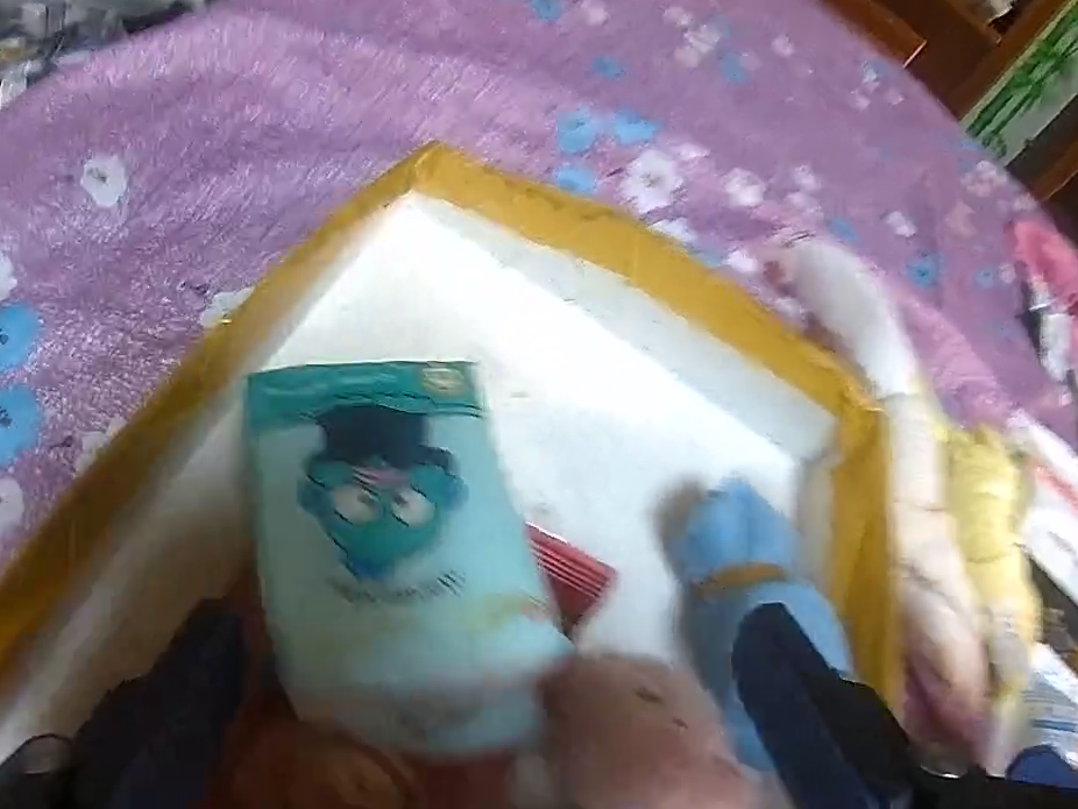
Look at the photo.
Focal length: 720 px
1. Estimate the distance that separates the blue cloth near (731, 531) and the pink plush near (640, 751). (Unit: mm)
Approx. 77 mm.
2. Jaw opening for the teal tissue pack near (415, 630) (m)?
Approx. 0.054 m.
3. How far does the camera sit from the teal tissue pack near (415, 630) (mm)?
Approx. 126 mm.
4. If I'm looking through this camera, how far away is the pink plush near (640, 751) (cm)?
Approx. 14.1 cm.
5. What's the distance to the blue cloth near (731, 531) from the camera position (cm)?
Approx. 19.5 cm.
